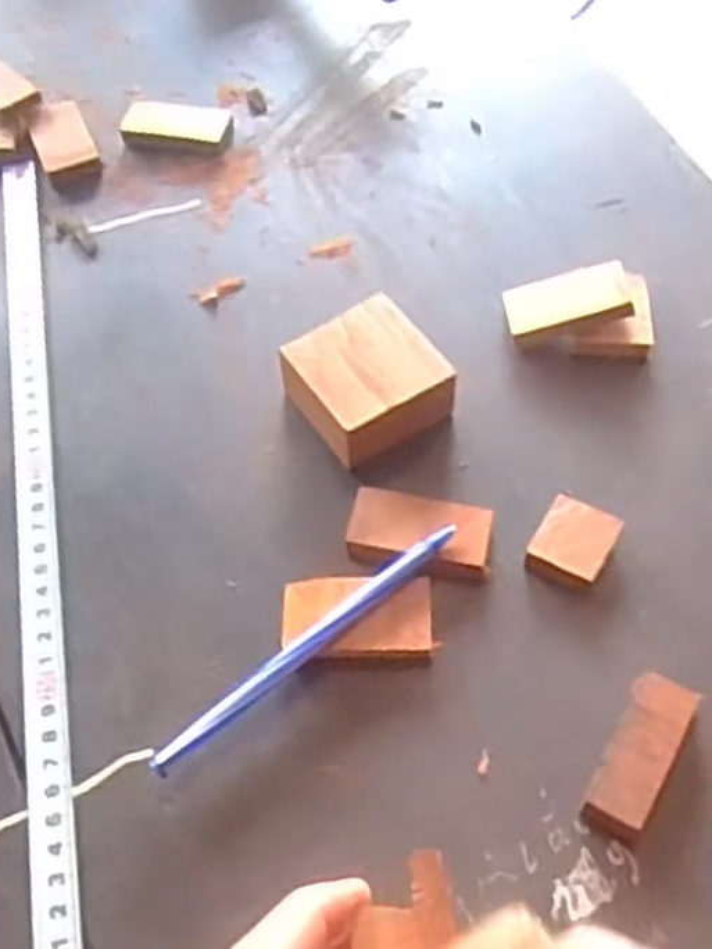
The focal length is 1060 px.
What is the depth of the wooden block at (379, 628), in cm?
39.3
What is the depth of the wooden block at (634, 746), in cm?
36.0
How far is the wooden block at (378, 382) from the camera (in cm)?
44.7
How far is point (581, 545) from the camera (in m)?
0.407
